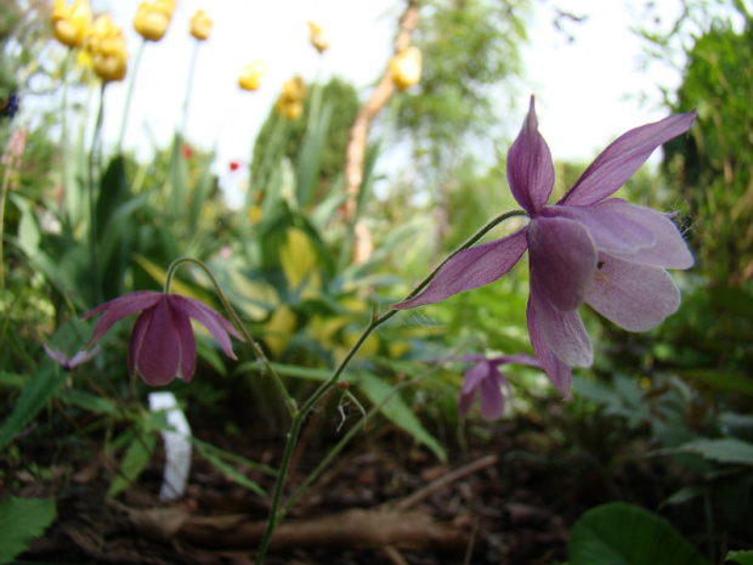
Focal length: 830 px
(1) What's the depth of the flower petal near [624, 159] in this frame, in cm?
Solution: 16.7 centimeters
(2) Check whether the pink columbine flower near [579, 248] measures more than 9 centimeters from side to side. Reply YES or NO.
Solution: NO
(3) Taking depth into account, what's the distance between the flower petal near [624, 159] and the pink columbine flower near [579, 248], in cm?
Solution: 2.2 centimeters
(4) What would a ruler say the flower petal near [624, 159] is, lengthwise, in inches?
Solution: 1.3 inches
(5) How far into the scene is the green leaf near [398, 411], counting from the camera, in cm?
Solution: 28.7 centimeters
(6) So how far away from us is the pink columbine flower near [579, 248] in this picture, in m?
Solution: 0.160 meters
